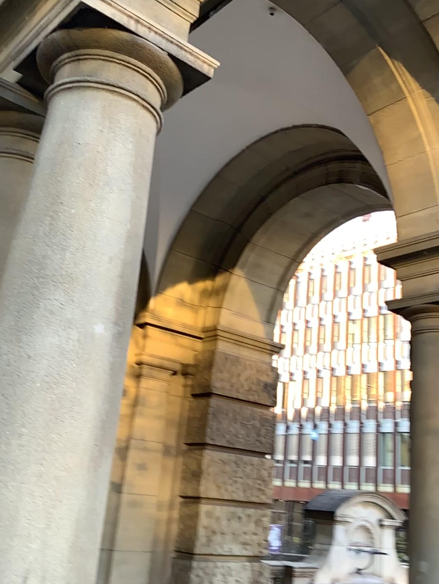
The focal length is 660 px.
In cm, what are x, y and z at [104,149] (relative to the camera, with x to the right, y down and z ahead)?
(-34, -43, 198)

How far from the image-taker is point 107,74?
6.76ft

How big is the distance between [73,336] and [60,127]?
66cm

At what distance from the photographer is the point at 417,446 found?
410 centimetres

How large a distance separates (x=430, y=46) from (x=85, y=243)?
3.23 meters

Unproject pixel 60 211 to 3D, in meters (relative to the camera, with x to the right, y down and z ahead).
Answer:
(-0.45, -0.23, 1.90)

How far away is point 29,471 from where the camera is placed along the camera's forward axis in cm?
167

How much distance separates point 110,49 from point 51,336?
0.93m

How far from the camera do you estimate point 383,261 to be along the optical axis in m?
4.68

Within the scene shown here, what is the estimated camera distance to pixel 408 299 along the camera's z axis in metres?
4.47

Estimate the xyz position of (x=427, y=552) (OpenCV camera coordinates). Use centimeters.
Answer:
(121, 152, 393)

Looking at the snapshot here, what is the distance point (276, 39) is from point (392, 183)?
4.35 feet

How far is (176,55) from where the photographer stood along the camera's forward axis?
84.2 inches

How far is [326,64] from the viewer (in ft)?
15.3

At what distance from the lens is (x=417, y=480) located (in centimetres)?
407

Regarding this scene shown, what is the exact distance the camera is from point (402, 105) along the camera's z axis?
452cm

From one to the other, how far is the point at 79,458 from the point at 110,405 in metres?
0.17
